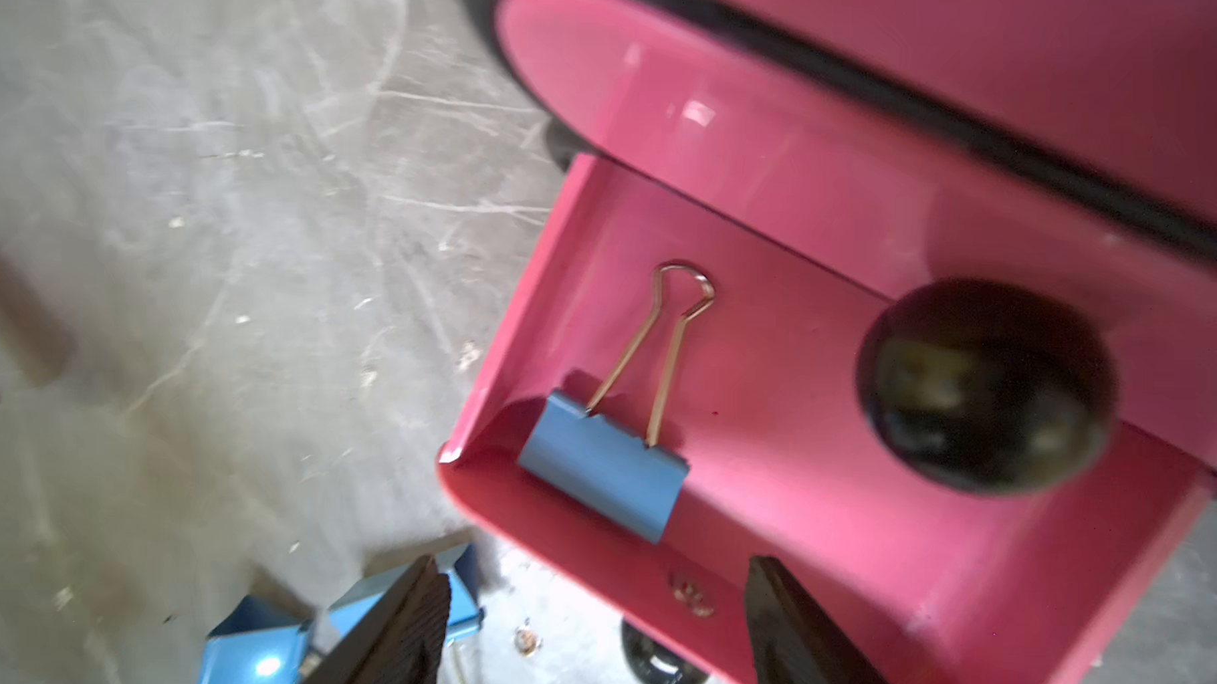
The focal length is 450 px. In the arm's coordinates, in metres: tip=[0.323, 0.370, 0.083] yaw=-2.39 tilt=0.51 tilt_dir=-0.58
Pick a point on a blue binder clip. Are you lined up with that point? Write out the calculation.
Blue binder clip: at (582, 452)
Going straight down, the gripper lands at: (611, 494)
Gap right in the picture ≈ -0.010 m
Gap up in the picture ≈ 0.012 m
Picture right, in the arm's axes = (cos(yaw), sin(yaw)) = (cos(-2.39), sin(-2.39)) = (-0.731, -0.683)
Picture up, in the arm's axes = (-sin(yaw), cos(yaw)) = (0.683, -0.731)
Move = gap right * picture right + gap up * picture up = -0.010 * (-0.731, -0.683) + 0.012 * (0.683, -0.731) = (0.016, -0.002) m
Target = tip + move = (0.323, 0.370) + (0.016, -0.002) = (0.339, 0.368) m
Length of the move = sqrt(0.016^2 + (-0.002)^2) = 0.016 m
Lined up (within 0.02 m)? 0.016 < 0.02, so yes
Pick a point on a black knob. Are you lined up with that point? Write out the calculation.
Black knob: at (987, 389)
Going straight down, the gripper lands at: (611, 494)
Gap right in the picture ≈ 0.057 m
Gap up in the picture ≈ 0.042 m
Picture right, in the arm's axes = (cos(yaw), sin(yaw)) = (cos(-2.39), sin(-2.39)) = (-0.731, -0.683)
Picture up, in the arm's axes = (-sin(yaw), cos(yaw)) = (0.683, -0.731)
Move = gap right * picture right + gap up * picture up = 0.057 * (-0.731, -0.683) + 0.042 * (0.683, -0.731) = (-0.013, -0.070) m
Target = tip + move = (0.323, 0.370) + (-0.013, -0.070) = (0.310, 0.300) m
Length of the move = sqrt((-0.013)^2 + (-0.070)^2) = 0.071 m
Lined up (within 0.02 m)? 0.071 >= 0.02, so no
